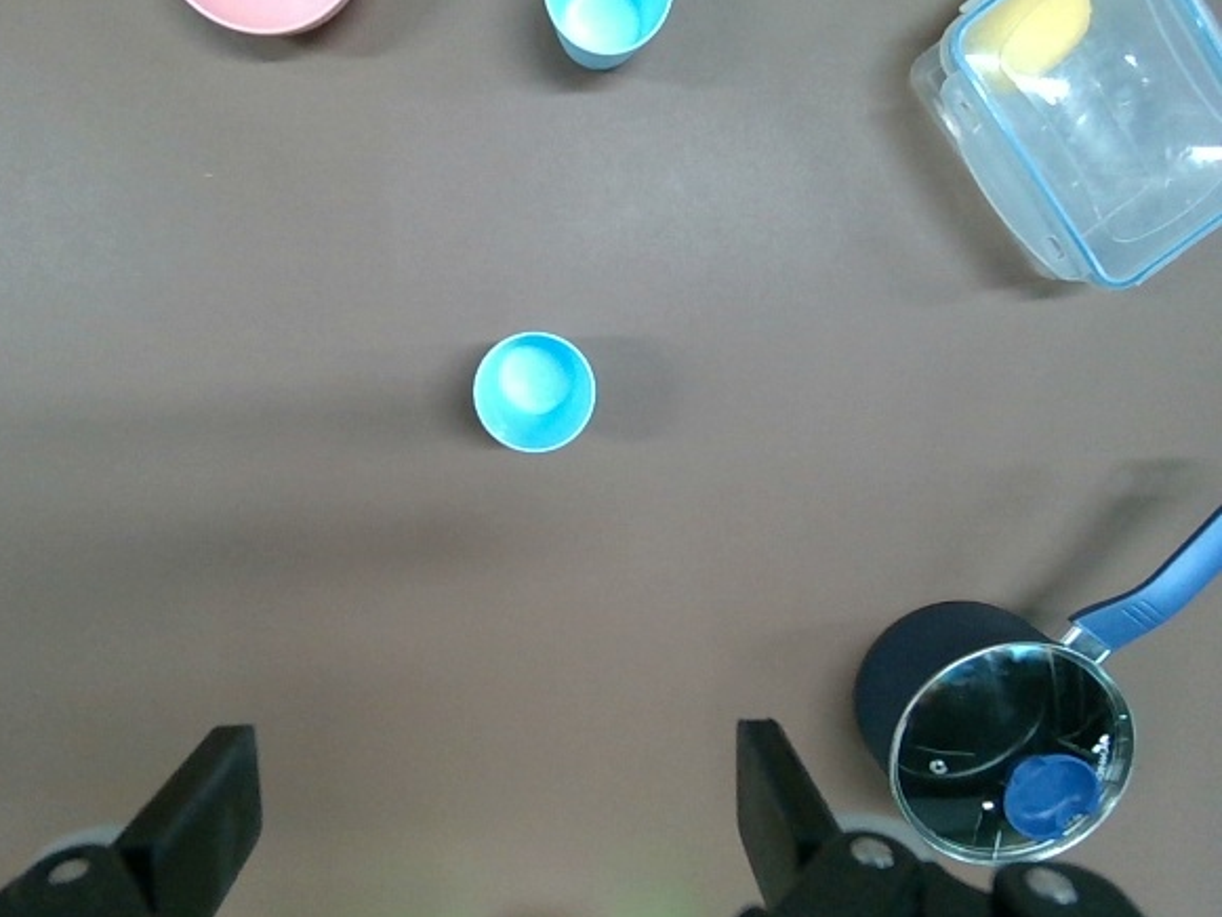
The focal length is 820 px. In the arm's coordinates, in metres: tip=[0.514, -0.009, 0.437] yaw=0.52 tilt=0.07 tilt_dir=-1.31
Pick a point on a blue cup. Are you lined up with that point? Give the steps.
Blue cup: at (533, 381)
Going straight down, the gripper lands at: (543, 409)
Error right in the image ~ -0.007 m
Error up in the image ~ 0.020 m
Image right, in the arm's axes = (cos(yaw), sin(yaw)) = (cos(0.52), sin(0.52)) = (0.868, 0.497)
Image up, in the arm's axes = (-sin(yaw), cos(yaw)) = (-0.497, 0.868)
Move = error right * image right + error up * image up = -0.007 * (0.868, 0.497) + 0.020 * (-0.497, 0.868) = (-0.016, 0.014) m
Target = tip + move = (0.514, -0.009) + (-0.016, 0.014) = (0.498, 0.005) m
Length of the move = sqrt((-0.016)**2 + 0.014**2) = 0.021 m
Lined up (within 0.02 m)? 0.021 >= 0.02, so no
